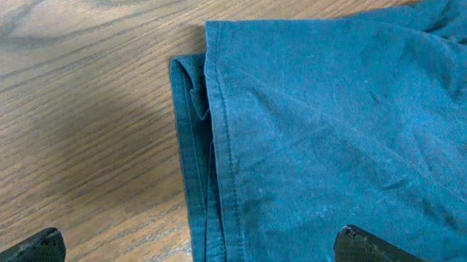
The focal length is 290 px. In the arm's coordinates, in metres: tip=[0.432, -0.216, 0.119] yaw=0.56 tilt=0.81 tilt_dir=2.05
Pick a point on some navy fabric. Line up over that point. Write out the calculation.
Navy fabric: pixel (329, 107)
Going straight down, the gripper lands at: (184, 244)
Error right in the picture ≈ 0.124 m
Error up in the picture ≈ 0.116 m
Picture right, in the arm's axes = (cos(yaw), sin(yaw)) = (cos(0.56), sin(0.56)) = (0.847, 0.531)
Picture up, in the arm's axes = (-sin(yaw), cos(yaw)) = (-0.531, 0.847)
Move = error right × picture right + error up × picture up = 0.124 × (0.847, 0.531) + 0.116 × (-0.531, 0.847) = (0.043, 0.164) m
Target = tip + move = (0.432, -0.216) + (0.043, 0.164) = (0.475, -0.052) m
Distance to move = √(0.043² + 0.164²) = 0.170 m
Lined up before the move (within 0.02 m)? 0.170 ≥ 0.02, so no
